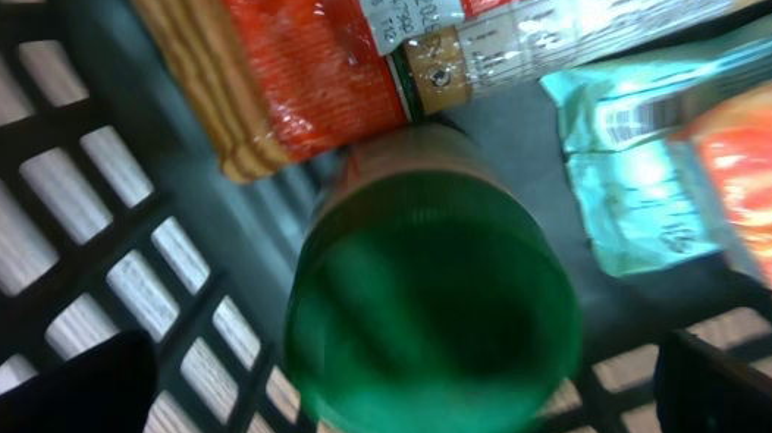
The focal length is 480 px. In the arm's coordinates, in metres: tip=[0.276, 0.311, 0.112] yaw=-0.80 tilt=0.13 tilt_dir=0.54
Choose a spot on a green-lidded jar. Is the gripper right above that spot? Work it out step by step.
Green-lidded jar: at (432, 350)
Where the gripper would land: (391, 356)
Gap right in the image ≈ 0.008 m
Gap up in the image ≈ 0.002 m
Image right, in the arm's axes = (cos(yaw), sin(yaw)) = (cos(-0.80), sin(-0.80)) = (0.697, -0.717)
Image up, in the arm's axes = (-sin(yaw), cos(yaw)) = (0.717, 0.697)
Move = gap right × image right + gap up × image up = 0.008 × (0.697, -0.717) + 0.002 × (0.717, 0.697) = (0.007, -0.004) m
Target = tip + move = (0.276, 0.311) + (0.007, -0.004) = (0.283, 0.307) m
Length of the move = √(0.007² + (-0.004)²) = 0.008 m
Lined up (within 0.02 m)? 0.008 < 0.02, so yes
